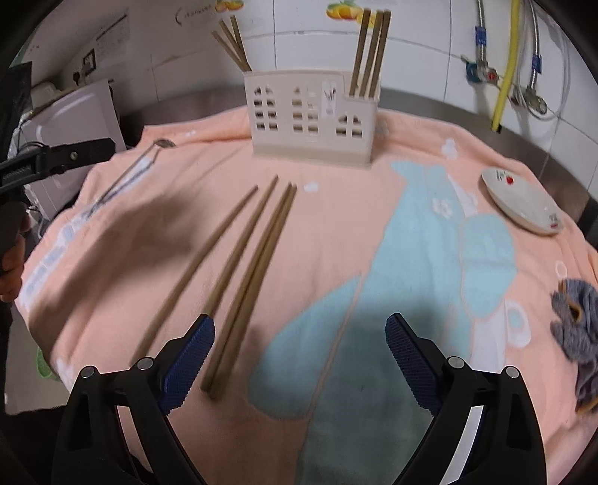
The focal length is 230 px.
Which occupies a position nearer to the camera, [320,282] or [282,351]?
[282,351]

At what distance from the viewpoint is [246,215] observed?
0.239 meters

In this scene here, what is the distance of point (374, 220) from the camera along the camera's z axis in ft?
0.760

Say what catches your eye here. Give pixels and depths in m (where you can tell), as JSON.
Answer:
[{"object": "peach towel", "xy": [329, 239], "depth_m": 0.213}, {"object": "white plate", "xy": [523, 202]}, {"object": "grey cloth", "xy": [576, 328]}, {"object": "white appliance", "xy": [75, 119]}, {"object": "metal ladle", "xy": [164, 143], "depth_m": 0.375}, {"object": "beige utensil holder", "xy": [312, 119], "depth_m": 0.277}]

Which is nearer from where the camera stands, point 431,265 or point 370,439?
point 370,439

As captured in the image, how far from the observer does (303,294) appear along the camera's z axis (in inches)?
6.77

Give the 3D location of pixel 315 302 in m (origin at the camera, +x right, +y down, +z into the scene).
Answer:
(0.013, 0.036, 0.168)

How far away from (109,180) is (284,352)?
0.463 meters

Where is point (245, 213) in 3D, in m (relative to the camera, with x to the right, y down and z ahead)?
(-0.057, -0.044, 0.241)

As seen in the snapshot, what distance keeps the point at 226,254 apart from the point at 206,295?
0.148ft

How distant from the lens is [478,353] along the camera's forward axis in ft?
0.410

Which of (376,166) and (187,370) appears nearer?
(187,370)

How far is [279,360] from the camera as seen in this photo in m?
0.137

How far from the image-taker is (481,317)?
5.72 inches

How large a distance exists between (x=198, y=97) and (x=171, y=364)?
20.60 inches

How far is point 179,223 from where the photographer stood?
0.768ft

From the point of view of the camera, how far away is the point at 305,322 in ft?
0.514

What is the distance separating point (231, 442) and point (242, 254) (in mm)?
152
